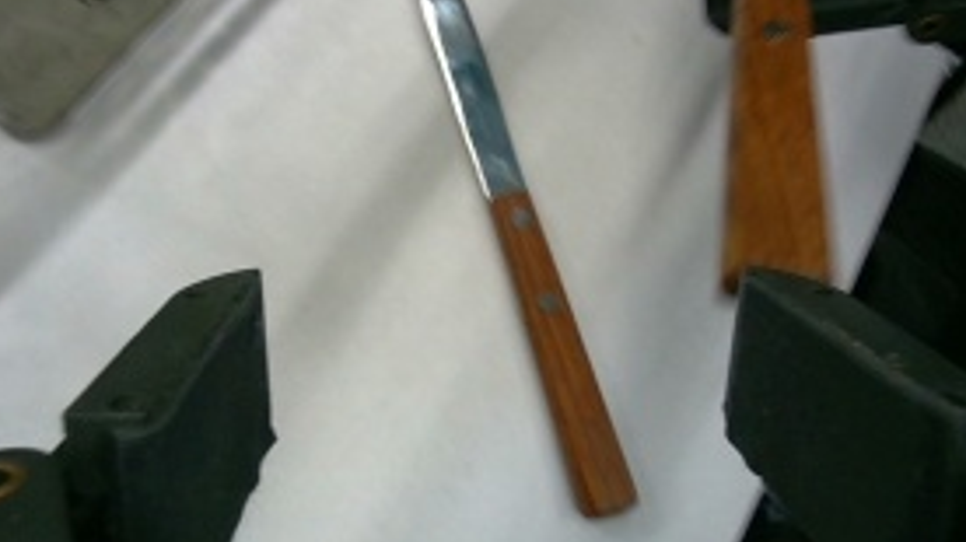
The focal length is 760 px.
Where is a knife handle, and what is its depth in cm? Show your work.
Pixel: (603, 484)
Endpoints: (507, 198), (612, 513)
Span in the image = sqrt((612 - 507)^2 + (513 - 198)^2) = 332 px
Physical span: about 9.6 cm
Distance = focal length * physical span / span in the image = 760 * 9.6 / 332 = 22.0 cm
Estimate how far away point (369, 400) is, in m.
0.218
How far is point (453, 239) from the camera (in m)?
0.237
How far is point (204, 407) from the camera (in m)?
0.078
